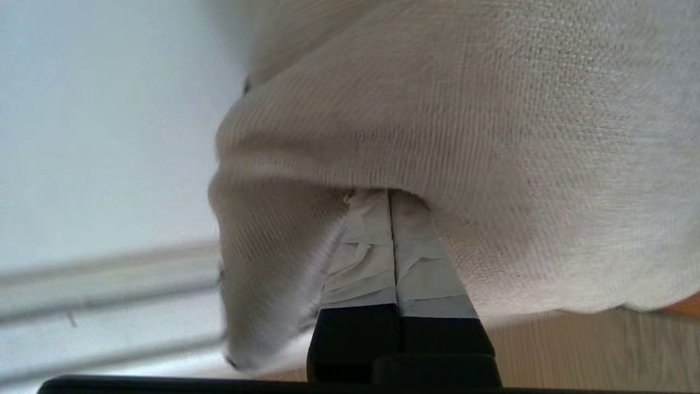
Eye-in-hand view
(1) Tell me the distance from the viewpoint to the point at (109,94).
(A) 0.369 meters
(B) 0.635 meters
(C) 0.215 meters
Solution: C
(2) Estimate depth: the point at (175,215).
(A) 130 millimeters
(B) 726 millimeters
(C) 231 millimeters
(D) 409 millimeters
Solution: C
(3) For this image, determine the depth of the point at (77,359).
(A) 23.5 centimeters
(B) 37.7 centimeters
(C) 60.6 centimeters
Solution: A
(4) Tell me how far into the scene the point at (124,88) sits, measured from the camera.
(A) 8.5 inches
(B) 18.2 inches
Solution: A
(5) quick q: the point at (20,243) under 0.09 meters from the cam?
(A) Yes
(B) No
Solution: B
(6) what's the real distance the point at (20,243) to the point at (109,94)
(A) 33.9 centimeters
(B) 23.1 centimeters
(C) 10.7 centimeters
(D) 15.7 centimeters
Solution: C
